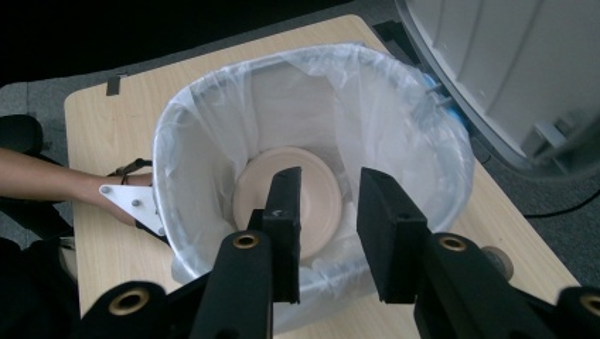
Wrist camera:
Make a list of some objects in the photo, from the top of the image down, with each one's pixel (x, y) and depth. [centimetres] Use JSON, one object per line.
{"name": "gray plastic lid", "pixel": [525, 75], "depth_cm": 14.4}
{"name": "clear plastic bag", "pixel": [351, 106], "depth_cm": 28.5}
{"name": "beige plate", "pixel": [320, 206], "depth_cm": 37.4}

